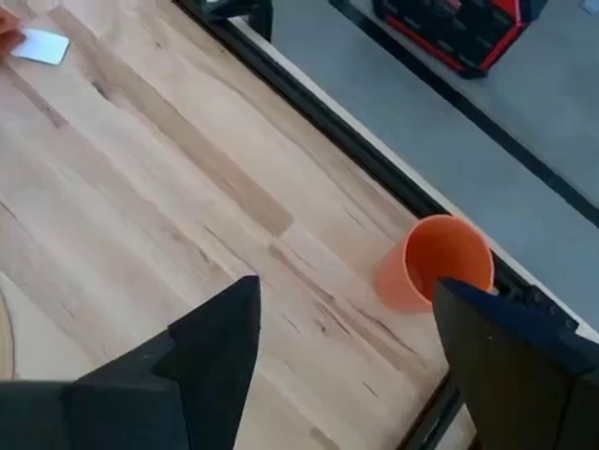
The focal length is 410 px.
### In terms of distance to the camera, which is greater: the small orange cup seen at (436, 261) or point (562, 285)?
point (562, 285)

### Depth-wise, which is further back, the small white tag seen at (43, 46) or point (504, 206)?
point (504, 206)

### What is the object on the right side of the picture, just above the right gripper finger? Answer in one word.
Cup

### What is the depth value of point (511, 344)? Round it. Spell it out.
three inches

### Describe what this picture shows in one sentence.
A dark two-fingered gripper is held over a light wooden surface, with an orange item standing near the black-trimmed edge and a grey floor beyond it.

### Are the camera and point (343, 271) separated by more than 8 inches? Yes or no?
yes

